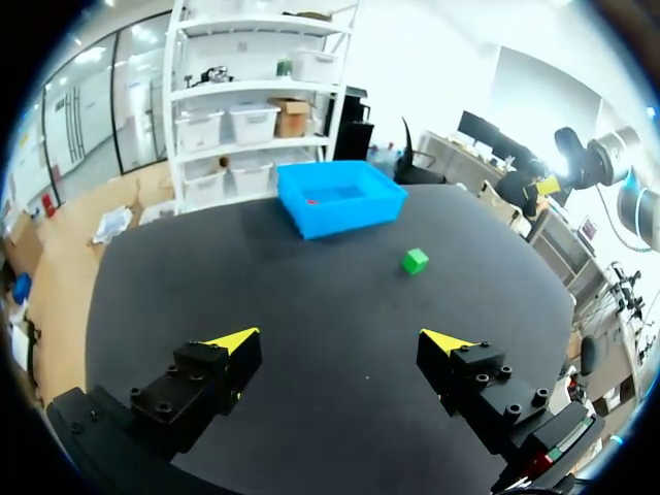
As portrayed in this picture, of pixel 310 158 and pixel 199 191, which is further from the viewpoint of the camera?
pixel 310 158

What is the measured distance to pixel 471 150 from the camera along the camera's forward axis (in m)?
2.104

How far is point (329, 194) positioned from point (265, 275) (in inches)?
10.69

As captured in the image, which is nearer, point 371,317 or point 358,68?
point 371,317

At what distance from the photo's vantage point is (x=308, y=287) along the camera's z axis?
0.306m

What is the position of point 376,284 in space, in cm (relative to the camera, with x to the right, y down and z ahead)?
(5.8, 4.9, 33.3)

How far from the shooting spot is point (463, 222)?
0.559 m

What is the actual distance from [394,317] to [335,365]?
11.2 cm

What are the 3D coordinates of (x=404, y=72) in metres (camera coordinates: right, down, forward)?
(0.693, -1.909, 1.644)

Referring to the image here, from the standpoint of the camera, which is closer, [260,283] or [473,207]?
[260,283]

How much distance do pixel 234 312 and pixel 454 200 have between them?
71.7 cm

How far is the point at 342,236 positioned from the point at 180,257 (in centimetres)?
29.2

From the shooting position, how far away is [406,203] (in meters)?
0.553

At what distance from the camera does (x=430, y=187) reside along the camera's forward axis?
0.696 meters

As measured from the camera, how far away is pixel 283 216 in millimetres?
415

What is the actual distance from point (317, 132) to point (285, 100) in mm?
384

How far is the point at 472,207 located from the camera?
2.171 feet

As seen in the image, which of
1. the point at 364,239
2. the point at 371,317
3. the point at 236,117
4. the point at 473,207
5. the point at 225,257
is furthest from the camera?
the point at 236,117

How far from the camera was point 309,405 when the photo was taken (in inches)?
7.49

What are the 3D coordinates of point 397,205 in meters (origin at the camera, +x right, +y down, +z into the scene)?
(0.122, -0.098, 0.440)

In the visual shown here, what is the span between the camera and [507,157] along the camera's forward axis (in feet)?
6.434

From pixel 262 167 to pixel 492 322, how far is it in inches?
59.59

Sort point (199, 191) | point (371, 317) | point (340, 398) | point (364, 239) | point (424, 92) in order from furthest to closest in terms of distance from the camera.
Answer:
point (424, 92)
point (199, 191)
point (364, 239)
point (371, 317)
point (340, 398)
